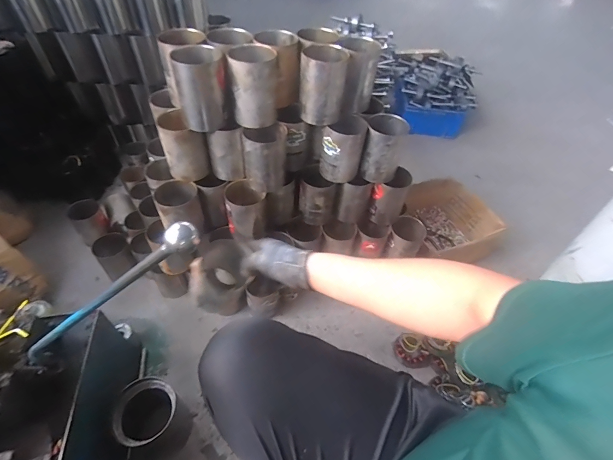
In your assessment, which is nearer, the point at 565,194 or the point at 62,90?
the point at 62,90

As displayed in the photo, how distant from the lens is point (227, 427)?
411 mm

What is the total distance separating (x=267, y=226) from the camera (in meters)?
0.827

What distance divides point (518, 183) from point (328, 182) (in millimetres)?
1543

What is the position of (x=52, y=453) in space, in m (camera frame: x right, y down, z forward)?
(-0.392, 0.344, 0.510)

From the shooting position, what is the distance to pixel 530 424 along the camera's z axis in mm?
195

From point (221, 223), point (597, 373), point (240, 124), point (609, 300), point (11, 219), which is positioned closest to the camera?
point (597, 373)

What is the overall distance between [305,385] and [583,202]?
1.781 meters

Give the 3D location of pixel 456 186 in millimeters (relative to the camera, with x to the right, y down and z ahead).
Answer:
(518, -152, 1145)

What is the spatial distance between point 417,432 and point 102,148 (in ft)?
4.511

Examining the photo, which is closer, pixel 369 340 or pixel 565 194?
pixel 369 340

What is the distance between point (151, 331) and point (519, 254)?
1192 mm

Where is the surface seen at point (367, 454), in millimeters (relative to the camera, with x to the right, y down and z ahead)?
(72, 264, 390)

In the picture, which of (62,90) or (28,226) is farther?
(62,90)

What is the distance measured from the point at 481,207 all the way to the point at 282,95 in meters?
0.780

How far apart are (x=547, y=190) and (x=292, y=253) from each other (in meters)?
1.740

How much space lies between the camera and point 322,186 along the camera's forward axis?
0.803m

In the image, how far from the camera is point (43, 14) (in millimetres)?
1016

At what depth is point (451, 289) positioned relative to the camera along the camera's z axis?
1.359ft

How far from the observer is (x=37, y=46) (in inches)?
41.91

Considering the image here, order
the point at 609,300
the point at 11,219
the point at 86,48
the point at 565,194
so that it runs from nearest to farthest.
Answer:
the point at 609,300 → the point at 11,219 → the point at 86,48 → the point at 565,194

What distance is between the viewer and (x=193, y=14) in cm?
106.8

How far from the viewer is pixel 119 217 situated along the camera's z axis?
43.48 inches
